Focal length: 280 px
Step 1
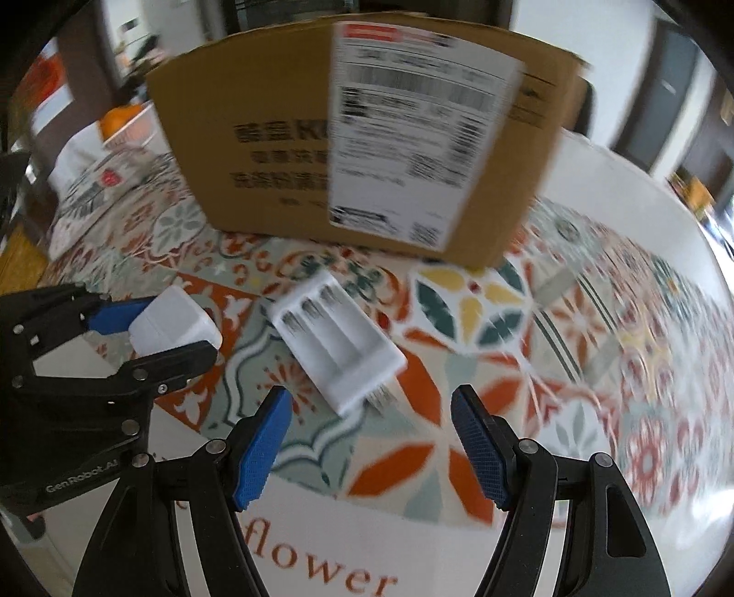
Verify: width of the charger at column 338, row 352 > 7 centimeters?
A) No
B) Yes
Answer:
A
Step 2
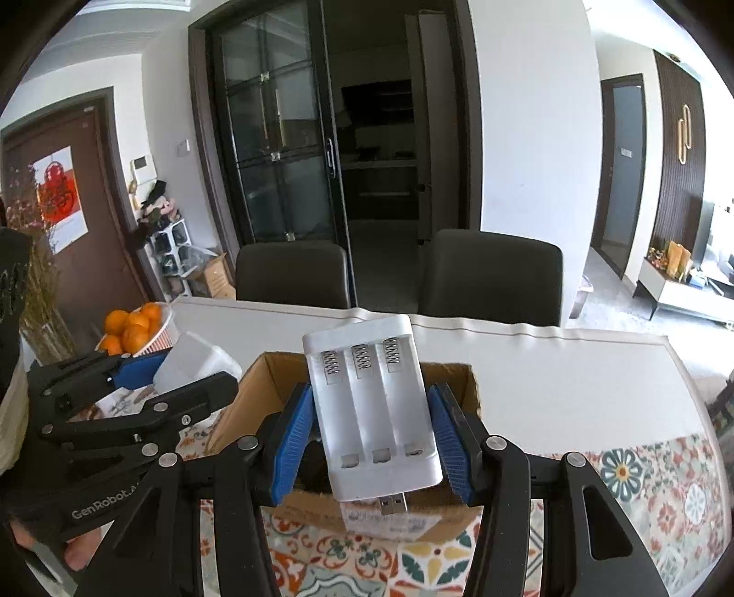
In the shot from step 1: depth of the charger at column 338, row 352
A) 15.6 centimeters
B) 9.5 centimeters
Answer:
A
